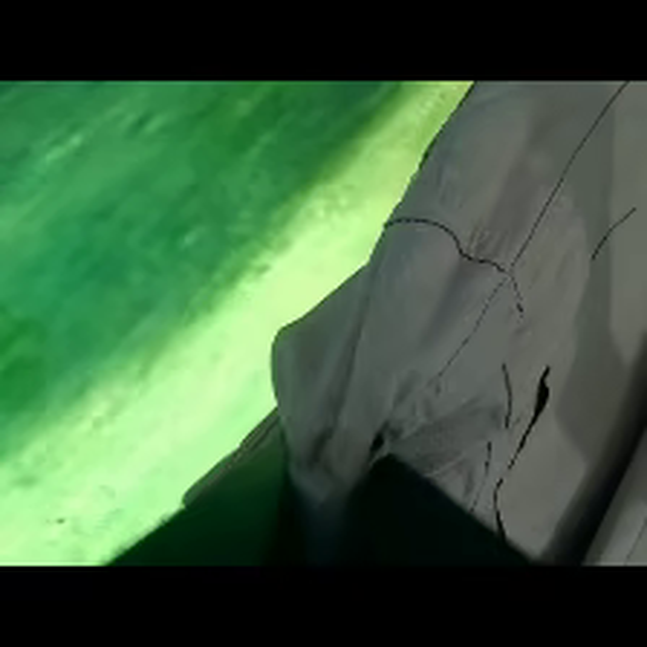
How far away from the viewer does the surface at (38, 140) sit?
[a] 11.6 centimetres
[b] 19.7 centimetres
[b] 19.7 centimetres
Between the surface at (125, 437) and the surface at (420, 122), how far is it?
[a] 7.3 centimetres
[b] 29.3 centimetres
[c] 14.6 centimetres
[c] 14.6 centimetres
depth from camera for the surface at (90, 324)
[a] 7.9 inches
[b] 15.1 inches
[a] 7.9 inches
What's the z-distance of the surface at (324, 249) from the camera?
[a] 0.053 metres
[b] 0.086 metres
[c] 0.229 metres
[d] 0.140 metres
[c] 0.229 metres
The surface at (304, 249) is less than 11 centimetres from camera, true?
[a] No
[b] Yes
[a] No
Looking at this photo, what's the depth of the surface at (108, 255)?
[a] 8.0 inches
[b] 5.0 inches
[a] 8.0 inches
